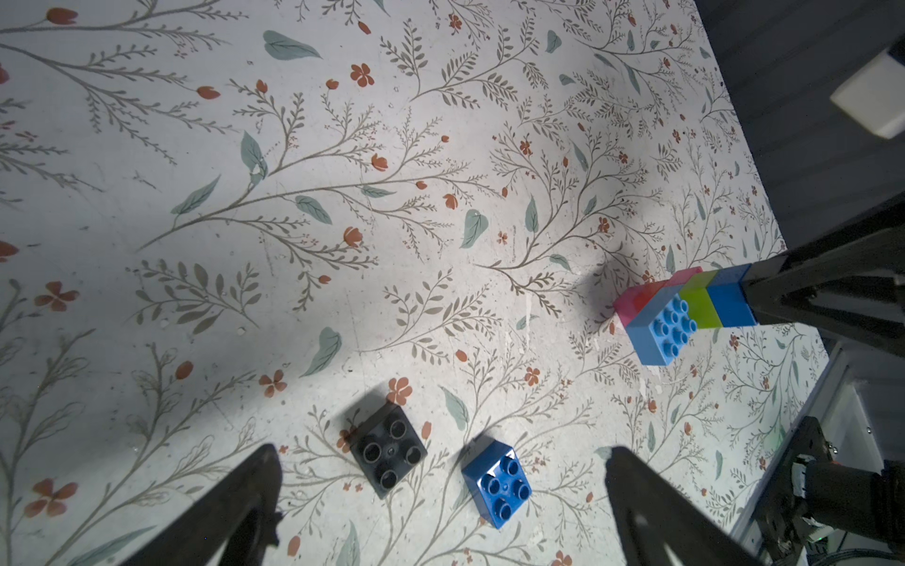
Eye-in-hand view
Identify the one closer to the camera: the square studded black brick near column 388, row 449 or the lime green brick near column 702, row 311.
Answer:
square studded black brick
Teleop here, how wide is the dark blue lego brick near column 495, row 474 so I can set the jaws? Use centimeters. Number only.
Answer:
3.5
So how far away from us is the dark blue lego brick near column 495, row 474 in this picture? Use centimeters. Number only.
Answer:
19.3
